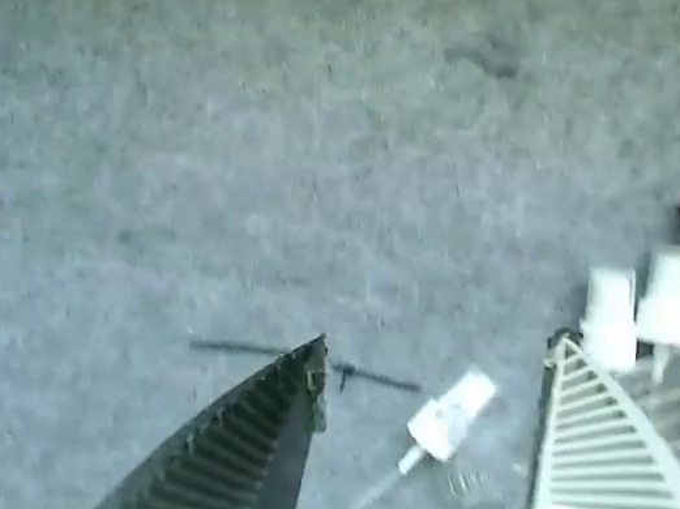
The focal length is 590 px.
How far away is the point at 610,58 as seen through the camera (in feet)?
0.845

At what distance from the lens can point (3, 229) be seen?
11.92 inches

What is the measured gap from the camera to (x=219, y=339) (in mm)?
286

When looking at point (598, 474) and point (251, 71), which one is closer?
point (598, 474)

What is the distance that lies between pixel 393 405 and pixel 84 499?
0.545ft

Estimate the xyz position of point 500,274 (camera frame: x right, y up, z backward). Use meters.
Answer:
(0.072, -0.009, -0.265)

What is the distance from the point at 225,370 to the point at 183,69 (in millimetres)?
146

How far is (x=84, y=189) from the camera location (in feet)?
0.970

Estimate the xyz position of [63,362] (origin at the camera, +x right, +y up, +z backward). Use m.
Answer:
(-0.140, -0.054, -0.298)

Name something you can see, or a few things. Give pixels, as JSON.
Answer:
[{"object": "thin black cable", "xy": [236, 347]}]

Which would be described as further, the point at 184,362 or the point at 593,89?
the point at 184,362

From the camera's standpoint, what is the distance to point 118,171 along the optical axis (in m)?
0.293

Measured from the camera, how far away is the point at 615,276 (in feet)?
0.808

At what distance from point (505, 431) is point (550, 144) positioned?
5.13 inches

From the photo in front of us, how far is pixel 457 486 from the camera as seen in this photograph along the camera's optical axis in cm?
27.0

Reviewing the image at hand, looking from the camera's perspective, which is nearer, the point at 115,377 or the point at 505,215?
the point at 505,215

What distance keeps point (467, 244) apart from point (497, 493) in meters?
0.115

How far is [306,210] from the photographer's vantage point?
0.913 feet
